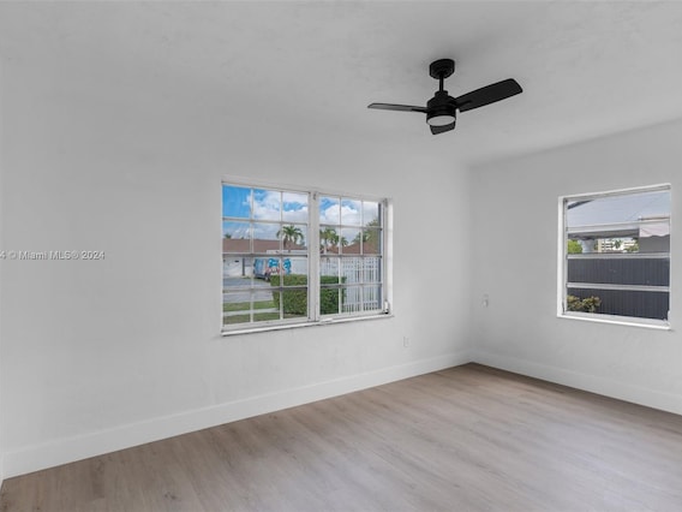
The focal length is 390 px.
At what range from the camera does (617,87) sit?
2992 mm

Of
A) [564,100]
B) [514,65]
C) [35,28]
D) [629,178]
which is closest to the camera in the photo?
[35,28]

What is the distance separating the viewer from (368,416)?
3.55 metres

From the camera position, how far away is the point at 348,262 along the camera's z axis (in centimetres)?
433

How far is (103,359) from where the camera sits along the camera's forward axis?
113 inches

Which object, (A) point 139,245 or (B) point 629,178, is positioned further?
(B) point 629,178

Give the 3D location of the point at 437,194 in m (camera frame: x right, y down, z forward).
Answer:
(1.23, -0.79, 5.06)

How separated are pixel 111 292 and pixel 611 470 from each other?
3710mm

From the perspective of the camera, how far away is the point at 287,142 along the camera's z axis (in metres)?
3.77

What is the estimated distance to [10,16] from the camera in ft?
6.87

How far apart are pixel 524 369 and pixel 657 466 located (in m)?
2.13

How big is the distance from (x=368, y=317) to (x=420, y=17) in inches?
117

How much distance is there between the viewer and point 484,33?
2.29 meters

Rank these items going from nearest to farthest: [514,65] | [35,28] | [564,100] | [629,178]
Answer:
1. [35,28]
2. [514,65]
3. [564,100]
4. [629,178]

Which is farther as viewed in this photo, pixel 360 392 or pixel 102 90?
pixel 360 392

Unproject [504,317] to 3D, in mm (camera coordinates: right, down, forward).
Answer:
(2095, 792, 5084)

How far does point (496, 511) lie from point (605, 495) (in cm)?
74

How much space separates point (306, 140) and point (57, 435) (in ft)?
10.2

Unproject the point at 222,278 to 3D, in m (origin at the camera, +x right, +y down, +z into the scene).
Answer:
(-1.04, 0.20, 3.45)

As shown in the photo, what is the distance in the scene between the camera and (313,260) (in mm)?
4004

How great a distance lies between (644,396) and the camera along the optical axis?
3.89 m

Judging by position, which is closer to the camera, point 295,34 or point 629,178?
point 295,34

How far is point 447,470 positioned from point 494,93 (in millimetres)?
2472
